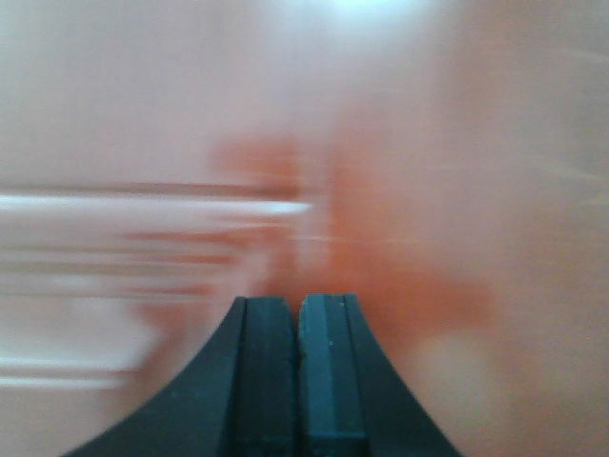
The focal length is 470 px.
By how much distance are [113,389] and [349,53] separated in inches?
5.47

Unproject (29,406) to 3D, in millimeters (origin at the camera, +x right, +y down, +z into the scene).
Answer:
(-92, 69, 164)

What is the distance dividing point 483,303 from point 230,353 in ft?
0.350

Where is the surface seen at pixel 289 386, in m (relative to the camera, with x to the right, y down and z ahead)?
(-0.001, 0.031, 0.081)

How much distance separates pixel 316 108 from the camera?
0.509ft

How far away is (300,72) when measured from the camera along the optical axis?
6.06 inches

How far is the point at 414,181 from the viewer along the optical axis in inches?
6.19

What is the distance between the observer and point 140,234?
6.22 inches

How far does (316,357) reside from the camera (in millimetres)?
87

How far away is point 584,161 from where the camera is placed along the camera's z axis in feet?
0.517

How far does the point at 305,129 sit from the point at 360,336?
8.1 centimetres

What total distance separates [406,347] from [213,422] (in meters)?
0.111

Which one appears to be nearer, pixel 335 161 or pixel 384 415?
pixel 384 415

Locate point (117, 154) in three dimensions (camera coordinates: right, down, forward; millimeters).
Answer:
(-58, -18, 156)

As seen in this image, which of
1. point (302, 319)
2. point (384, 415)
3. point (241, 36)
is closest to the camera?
point (384, 415)

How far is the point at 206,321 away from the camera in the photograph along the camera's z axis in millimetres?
160

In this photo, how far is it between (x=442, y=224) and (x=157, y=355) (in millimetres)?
106

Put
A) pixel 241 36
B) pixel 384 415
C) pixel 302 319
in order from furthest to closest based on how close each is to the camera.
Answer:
1. pixel 241 36
2. pixel 302 319
3. pixel 384 415

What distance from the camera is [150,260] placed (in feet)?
0.523

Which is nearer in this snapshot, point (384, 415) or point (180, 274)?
point (384, 415)

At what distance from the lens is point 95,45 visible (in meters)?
0.154

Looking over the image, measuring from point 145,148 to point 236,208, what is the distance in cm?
3.6
